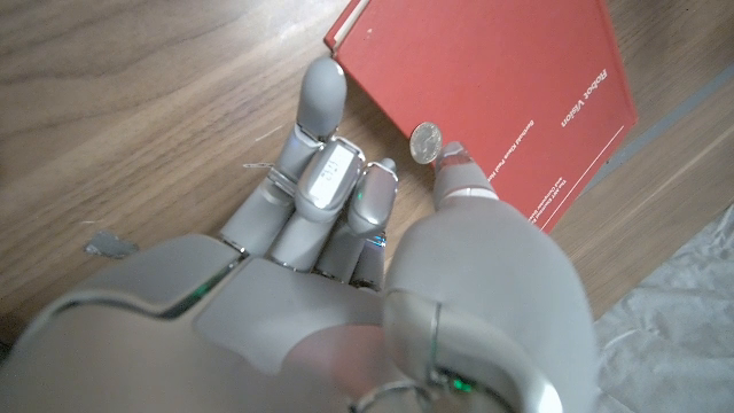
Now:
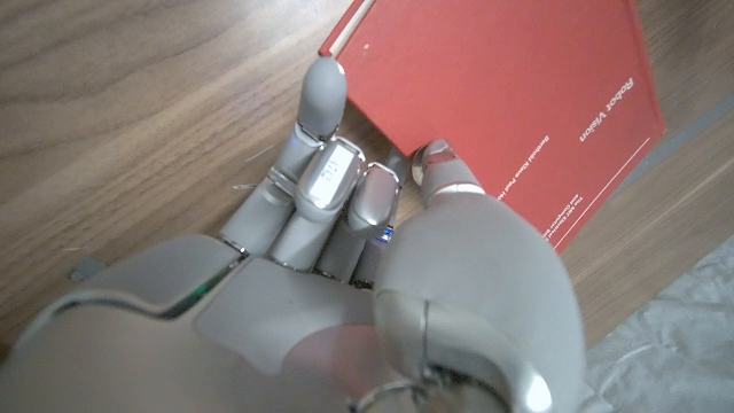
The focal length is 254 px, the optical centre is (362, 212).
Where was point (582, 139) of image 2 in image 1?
[563, 124]
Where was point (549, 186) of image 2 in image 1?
[536, 168]
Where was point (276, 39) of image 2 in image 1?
[286, 26]
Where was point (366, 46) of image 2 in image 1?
[369, 30]
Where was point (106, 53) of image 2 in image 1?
[129, 34]
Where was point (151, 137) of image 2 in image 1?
[168, 114]
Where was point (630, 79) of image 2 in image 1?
[604, 70]
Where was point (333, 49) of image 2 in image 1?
[337, 37]
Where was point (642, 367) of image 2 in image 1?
[628, 351]
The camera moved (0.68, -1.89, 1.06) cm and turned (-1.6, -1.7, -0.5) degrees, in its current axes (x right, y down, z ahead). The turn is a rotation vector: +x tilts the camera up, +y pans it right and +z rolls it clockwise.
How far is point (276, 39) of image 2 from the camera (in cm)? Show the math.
Match in image 1: (286, 26)
Lens distortion: small, but non-square pixels can throw off triangulation
Depth ≈ 13.6 cm
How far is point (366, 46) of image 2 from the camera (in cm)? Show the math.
Match in image 1: (369, 30)
Lens distortion: small, but non-square pixels can throw off triangulation
Depth ≈ 11.7 cm
